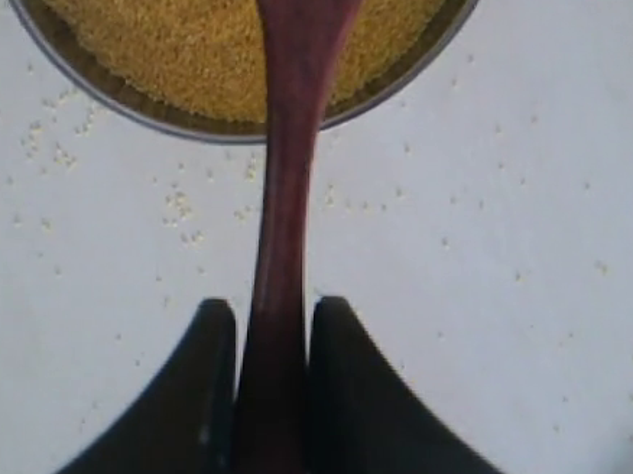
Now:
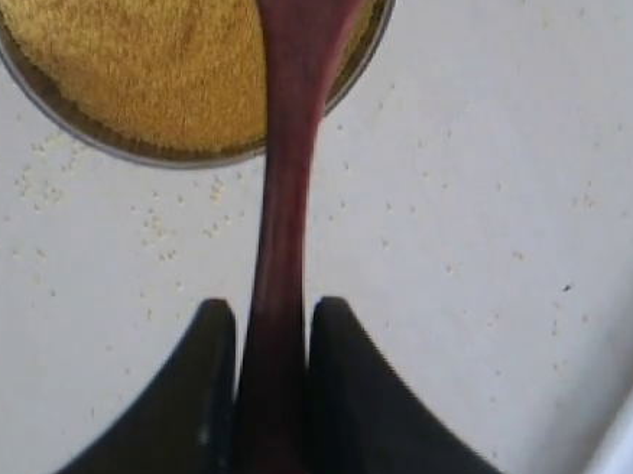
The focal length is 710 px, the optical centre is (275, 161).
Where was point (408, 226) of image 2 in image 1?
[473, 224]
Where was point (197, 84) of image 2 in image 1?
[241, 41]
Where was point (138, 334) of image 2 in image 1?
[152, 324]
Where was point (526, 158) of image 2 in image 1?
[622, 154]
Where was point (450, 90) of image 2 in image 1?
[538, 67]
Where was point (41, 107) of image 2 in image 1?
[52, 57]
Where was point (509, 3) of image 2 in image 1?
out of view
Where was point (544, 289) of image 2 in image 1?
[627, 308]
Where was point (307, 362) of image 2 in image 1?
on the gripper
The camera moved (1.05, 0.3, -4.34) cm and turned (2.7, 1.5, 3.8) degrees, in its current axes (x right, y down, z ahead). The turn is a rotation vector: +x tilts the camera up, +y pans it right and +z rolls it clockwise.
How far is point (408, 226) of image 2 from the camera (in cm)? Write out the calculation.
Same point in image 1: (473, 224)
Lens distortion: small
Corrected for the turn = (473, 224) rotated by (-2.7, -1.5, -3.8) degrees = (459, 245)
Shift in x = 459 - 408 = 51 px
Pixels from centre = 459 - 275 = 184 px
Depth = (focal length * move right - pixels from centre * move ahead) / shift = (710 * 1.05 - 184 * (-4.34)) / 51 = (745.5 - (-798.56)) / 51 = 1544.06 / 51 = 30.3 cm
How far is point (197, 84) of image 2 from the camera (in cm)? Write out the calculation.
Same point in image 1: (241, 41)
Lens distortion: small
Corrected for the turn = (241, 41) rotated by (-2.7, -1.5, -3.8) degrees = (216, 78)
Shift in x = 216 - 197 = 19 px
Pixels from centre = 216 - 275 = -59 px
Depth = (focal length * move right - pixels from centre * move ahead) / shift = (710 * 1.05 - (-59) * (-4.34)) / 19 = (745.5 - 256.06) / 19 = 489.44 / 19 = 25.8 cm
